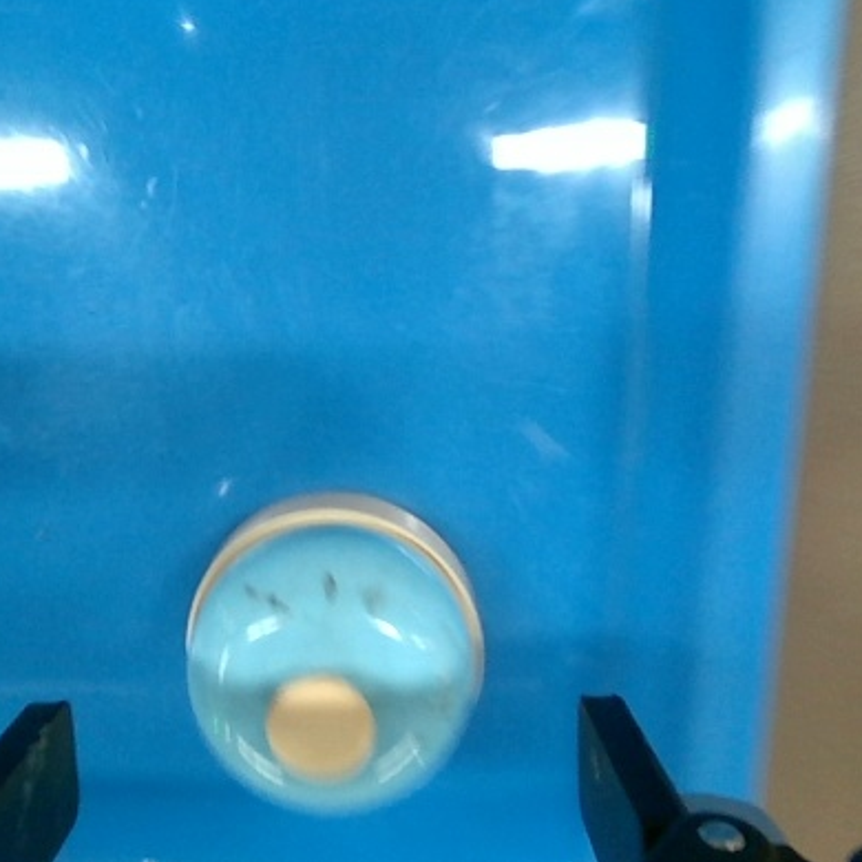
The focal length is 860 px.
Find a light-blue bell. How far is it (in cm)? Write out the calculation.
Location: (337, 653)
Edge pixels: (334, 493), (334, 814)
Size in the image = 814 − 493 = 321 px
Physical size ≈ 6.5 cm
Depth = focal length × physical size / size in the image = 860 × 6.5 / 321 = 17.4 cm
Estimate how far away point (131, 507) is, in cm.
19.7
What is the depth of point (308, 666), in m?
0.16
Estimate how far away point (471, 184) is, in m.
0.18
